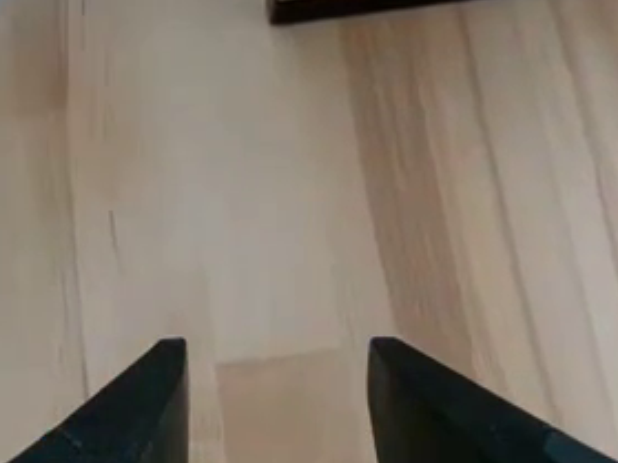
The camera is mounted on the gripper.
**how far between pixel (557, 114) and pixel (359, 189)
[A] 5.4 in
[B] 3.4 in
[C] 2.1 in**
B

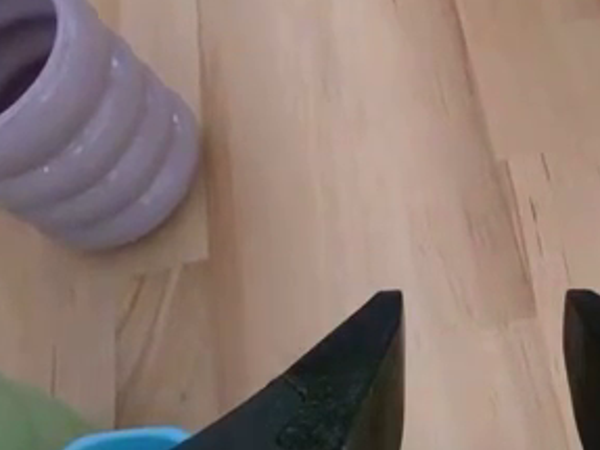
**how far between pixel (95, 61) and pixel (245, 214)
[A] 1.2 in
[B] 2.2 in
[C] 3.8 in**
C

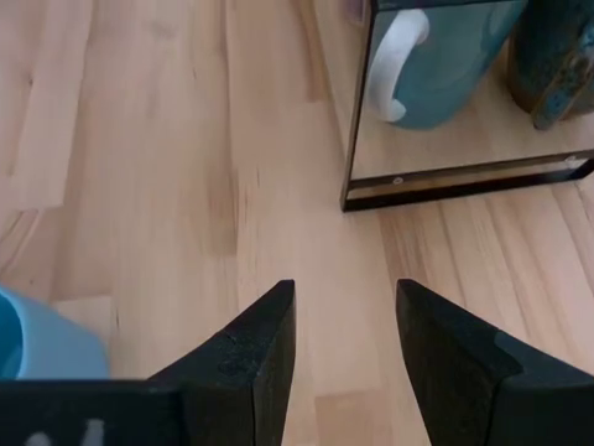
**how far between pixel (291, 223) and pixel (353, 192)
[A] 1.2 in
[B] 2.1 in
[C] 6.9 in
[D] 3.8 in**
B

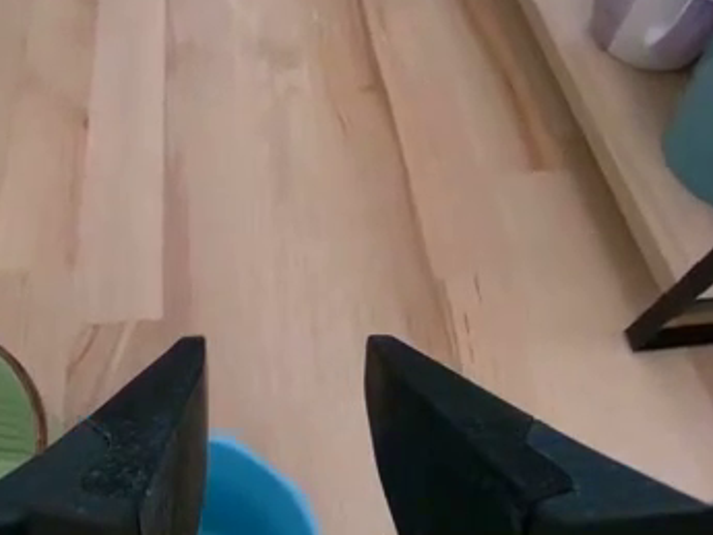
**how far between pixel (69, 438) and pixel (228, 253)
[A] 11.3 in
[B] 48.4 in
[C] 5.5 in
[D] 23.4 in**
A

